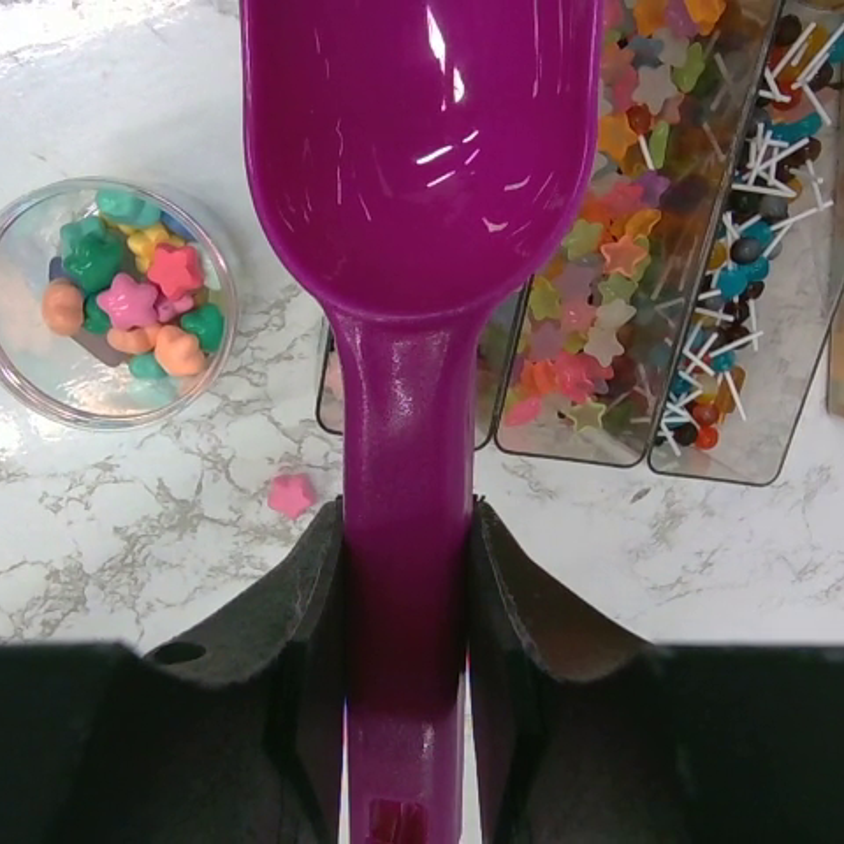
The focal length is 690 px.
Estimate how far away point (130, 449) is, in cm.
33.8
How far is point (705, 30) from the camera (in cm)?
31.5
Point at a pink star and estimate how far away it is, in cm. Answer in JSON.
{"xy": [291, 491], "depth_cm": 34.9}
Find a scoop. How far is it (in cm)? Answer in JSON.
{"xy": [419, 130], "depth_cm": 10.8}
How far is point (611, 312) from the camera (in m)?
0.35
